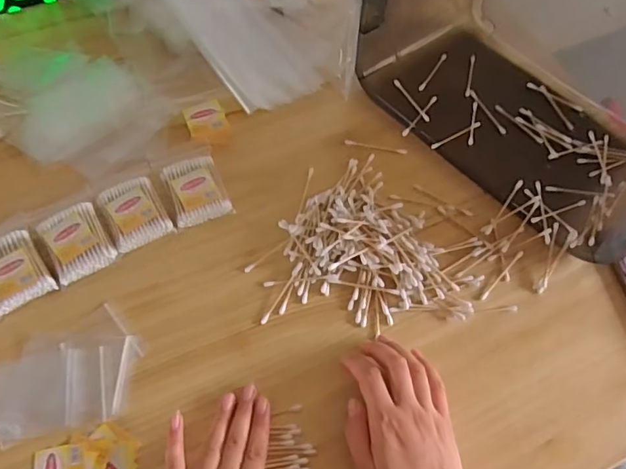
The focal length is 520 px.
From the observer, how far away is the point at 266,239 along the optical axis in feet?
1.74

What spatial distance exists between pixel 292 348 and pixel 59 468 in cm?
21.6

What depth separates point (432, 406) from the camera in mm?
425

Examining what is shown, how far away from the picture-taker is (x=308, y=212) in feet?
1.77

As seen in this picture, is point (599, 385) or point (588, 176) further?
point (588, 176)

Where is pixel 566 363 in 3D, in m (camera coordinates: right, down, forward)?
(0.236, 0.120, 0.475)

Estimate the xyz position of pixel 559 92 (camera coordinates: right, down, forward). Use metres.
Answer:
(0.303, -0.174, 0.631)

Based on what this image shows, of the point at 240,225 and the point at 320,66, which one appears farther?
the point at 320,66

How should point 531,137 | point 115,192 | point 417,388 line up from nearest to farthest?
point 417,388 < point 115,192 < point 531,137

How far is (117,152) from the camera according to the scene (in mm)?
569

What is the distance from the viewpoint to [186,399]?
45.4cm

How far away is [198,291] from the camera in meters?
0.51

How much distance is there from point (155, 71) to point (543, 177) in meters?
0.46

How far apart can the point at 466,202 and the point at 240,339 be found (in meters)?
0.28

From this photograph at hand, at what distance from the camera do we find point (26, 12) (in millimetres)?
687

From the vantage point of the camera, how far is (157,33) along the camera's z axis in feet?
2.07

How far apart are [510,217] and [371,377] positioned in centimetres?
24.0

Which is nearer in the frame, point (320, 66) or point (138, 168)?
point (138, 168)

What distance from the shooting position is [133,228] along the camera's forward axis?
1.703 feet

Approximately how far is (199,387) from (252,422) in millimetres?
61

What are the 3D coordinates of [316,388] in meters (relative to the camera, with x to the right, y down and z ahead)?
(0.003, 0.138, 0.460)

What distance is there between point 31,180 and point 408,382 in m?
0.43

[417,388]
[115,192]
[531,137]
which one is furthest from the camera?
[531,137]
